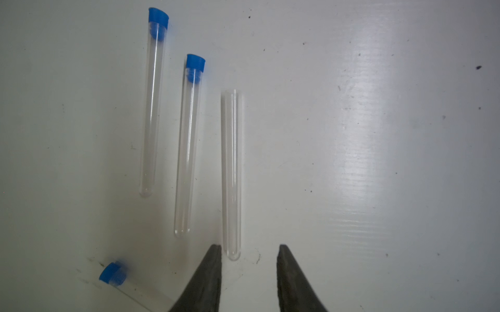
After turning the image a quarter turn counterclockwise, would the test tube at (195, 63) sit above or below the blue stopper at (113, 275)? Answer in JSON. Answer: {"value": "above"}
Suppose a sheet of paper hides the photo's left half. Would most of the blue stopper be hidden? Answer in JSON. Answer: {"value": "yes"}
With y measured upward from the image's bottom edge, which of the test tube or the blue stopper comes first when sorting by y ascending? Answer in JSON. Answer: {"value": "the blue stopper"}
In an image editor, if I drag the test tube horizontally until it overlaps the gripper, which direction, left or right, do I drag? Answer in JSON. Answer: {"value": "right"}
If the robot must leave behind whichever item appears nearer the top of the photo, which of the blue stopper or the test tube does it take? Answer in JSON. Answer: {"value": "the blue stopper"}
